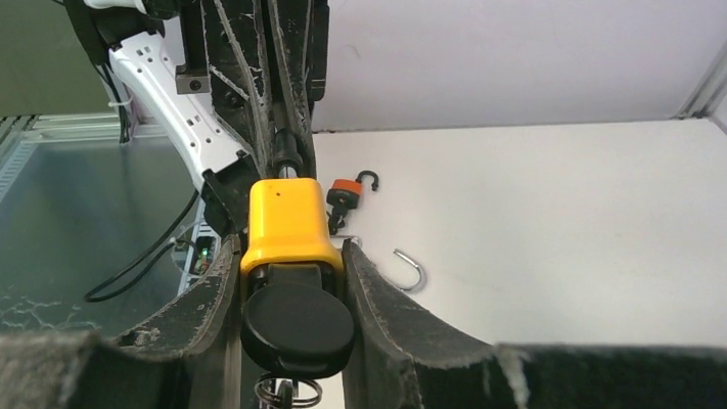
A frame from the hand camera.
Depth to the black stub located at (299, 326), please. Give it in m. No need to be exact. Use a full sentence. From the viewpoint of this photo, the black stub located at (299, 326) is 0.09 m away.
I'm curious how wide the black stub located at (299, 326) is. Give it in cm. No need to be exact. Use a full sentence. Width-wise, the black stub located at (299, 326) comes in at 2 cm.
